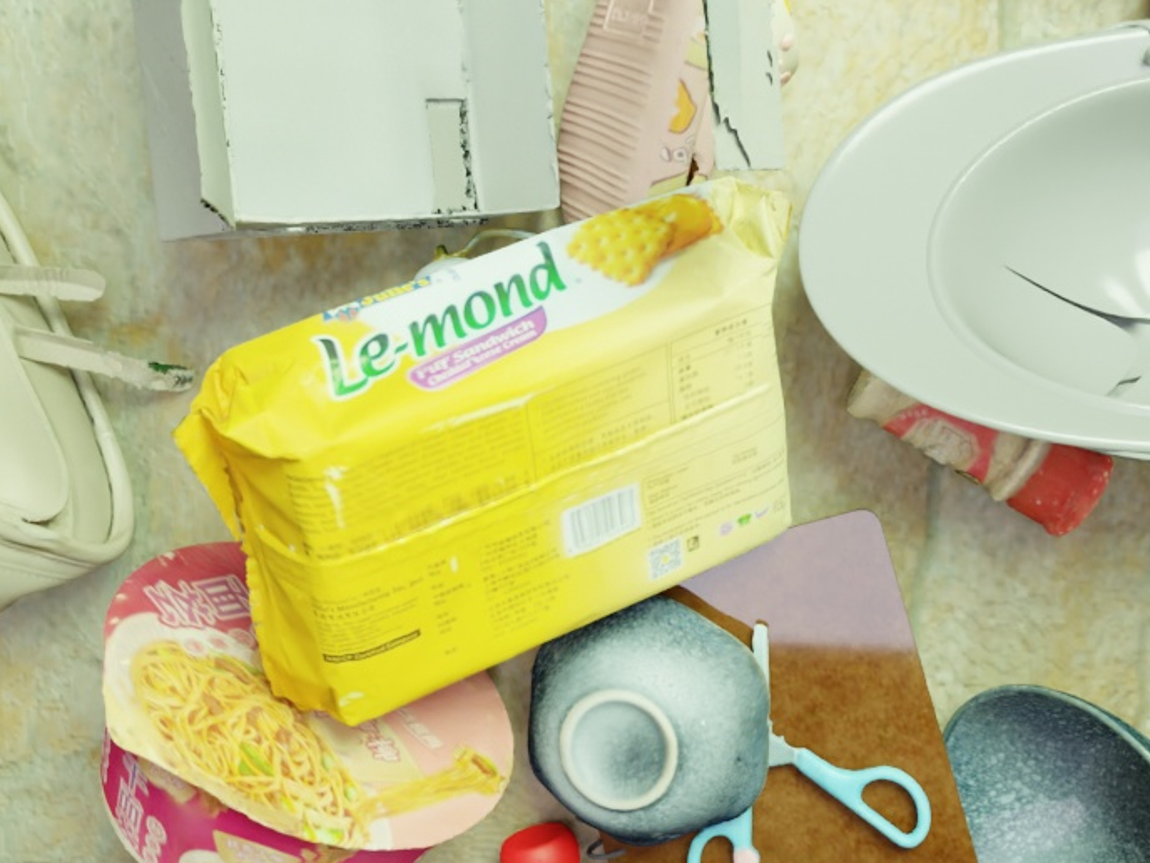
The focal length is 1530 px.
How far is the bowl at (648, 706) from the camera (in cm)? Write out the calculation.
Endpoints: (650, 598), (648, 844)
Physical span ≈ 10.3 cm
Span in pixels = sqrt((650 - 648)^2 + (844 - 598)^2) = 246 px
Distance = focal length * physical span / span in pixels = 1530 * 10.3 / 246 = 64.1 cm
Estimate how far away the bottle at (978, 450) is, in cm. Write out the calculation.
Endpoints: (847, 406), (1102, 495)
Physical span ≈ 11.4 cm
Span in pixels = sqrt((1102 - 847)^2 + (495 - 406)^2) = 270 px
Distance = focal length * physical span / span in pixels = 1530 * 11.4 / 270 = 64.6 cm
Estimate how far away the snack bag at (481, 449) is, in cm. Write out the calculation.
Endpoints: (183, 458), (787, 211)
Physical span ≈ 24.9 cm
Span in pixels = sqrt((787 - 183)^2 + (458 - 211)^2) = 653 px
Distance = focal length * physical span / span in pixels = 1530 * 24.9 / 653 = 58.3 cm
